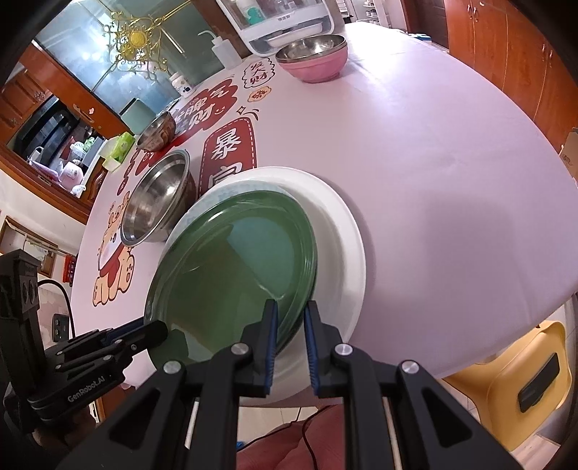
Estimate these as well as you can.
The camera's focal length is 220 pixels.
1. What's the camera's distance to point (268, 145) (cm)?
26.2
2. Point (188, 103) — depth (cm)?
50.5
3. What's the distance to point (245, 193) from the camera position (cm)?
19.1
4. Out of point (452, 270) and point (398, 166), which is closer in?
point (452, 270)
